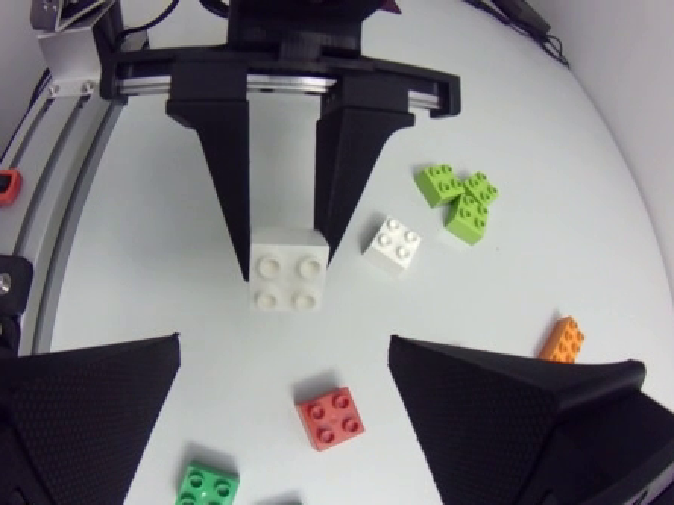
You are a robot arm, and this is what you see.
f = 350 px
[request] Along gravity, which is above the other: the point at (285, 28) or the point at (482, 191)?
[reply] The point at (285, 28)
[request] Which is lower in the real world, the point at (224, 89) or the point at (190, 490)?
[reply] The point at (190, 490)
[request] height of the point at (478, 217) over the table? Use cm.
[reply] 2.3 centimeters
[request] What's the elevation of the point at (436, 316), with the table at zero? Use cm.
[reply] 0.0 centimeters
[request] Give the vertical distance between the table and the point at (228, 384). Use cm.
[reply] 0.0 centimeters
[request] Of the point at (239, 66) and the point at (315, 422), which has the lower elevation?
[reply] The point at (315, 422)
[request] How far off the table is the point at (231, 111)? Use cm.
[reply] 13.5 centimeters
